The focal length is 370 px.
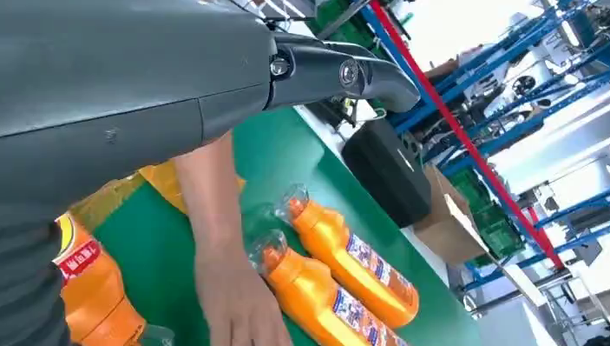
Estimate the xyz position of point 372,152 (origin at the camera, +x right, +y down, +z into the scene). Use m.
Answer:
(0.169, -0.050, 0.924)

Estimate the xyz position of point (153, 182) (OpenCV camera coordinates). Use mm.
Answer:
(-179, 12, 444)

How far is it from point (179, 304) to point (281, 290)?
0.134 metres

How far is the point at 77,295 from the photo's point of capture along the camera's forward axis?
25.2 centimetres

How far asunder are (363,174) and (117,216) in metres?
0.650

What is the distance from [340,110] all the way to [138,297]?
2.331 feet

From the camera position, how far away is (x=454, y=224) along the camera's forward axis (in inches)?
40.04

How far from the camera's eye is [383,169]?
3.035 feet

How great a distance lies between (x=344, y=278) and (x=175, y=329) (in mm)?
291

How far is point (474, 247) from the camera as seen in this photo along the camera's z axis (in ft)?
3.493

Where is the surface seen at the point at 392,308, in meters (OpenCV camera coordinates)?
(0.148, 0.227, 0.612)

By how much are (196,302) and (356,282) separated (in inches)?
10.86

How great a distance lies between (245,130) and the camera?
67.0 centimetres

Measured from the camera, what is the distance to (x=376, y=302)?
604 mm

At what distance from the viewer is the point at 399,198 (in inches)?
36.83

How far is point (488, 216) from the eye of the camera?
114.92 inches

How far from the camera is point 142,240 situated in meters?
0.397
